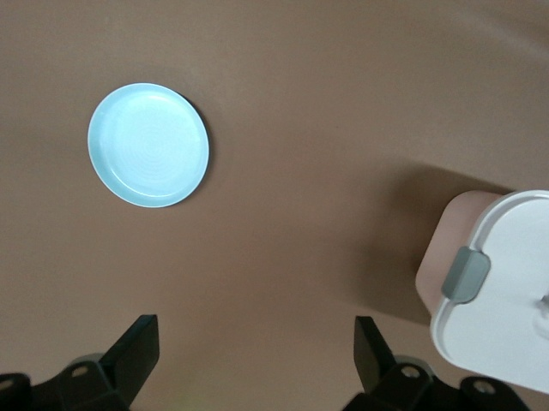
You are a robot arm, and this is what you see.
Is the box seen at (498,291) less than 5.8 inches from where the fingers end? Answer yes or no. No
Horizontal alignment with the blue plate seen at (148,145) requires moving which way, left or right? Left
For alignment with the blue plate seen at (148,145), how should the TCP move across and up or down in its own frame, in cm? 18.9 centimeters to the left, 13.0 centimeters up
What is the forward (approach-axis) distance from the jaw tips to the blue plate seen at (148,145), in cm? 36.1 centimeters
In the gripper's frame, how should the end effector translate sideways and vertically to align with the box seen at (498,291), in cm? 26.9 centimeters to the right, 5.3 centimeters down
